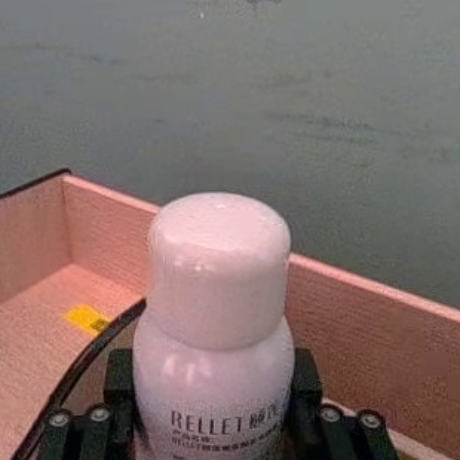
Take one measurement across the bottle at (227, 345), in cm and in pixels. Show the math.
True span ≈ 3.9 cm
Opposite edges: (134, 345), (293, 345)
Span in pixels = 293 - 134 = 159 px
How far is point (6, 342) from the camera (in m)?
0.27
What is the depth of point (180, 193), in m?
0.38
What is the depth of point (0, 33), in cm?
42.6
